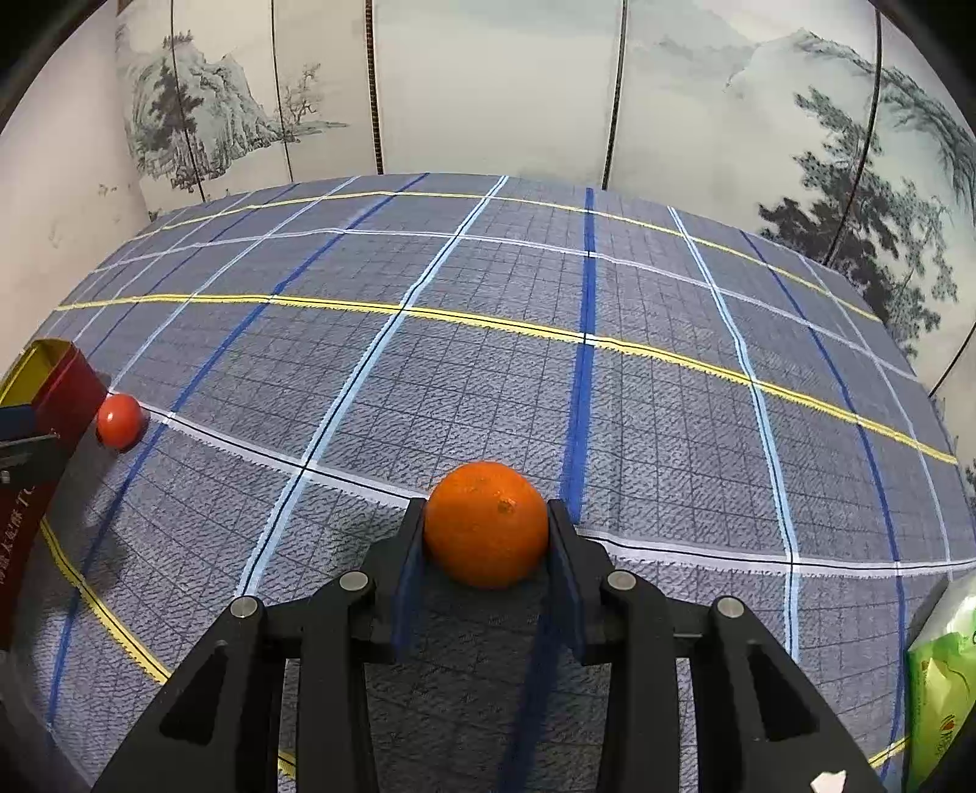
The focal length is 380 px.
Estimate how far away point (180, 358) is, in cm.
18.4
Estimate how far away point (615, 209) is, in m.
0.338
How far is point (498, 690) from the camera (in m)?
0.090
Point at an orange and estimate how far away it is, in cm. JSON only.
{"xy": [486, 521], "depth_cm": 9.7}
